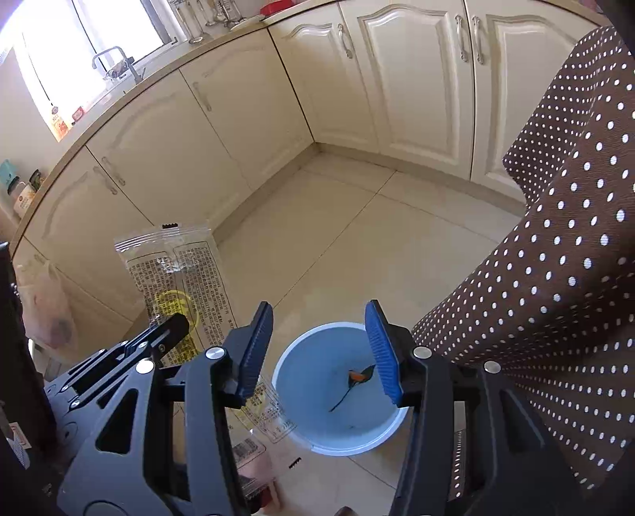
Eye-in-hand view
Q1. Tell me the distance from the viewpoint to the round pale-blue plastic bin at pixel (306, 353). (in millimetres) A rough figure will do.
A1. About 448 mm

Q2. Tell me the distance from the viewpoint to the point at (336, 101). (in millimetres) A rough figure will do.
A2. About 900 mm

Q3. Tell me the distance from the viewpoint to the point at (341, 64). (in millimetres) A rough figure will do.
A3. About 725 mm

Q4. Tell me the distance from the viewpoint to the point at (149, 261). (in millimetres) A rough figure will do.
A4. About 146 mm

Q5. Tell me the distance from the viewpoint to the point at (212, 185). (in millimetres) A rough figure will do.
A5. About 936 mm

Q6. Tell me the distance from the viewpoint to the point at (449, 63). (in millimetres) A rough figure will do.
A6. About 475 mm

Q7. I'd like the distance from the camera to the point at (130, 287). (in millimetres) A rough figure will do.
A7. About 800 mm

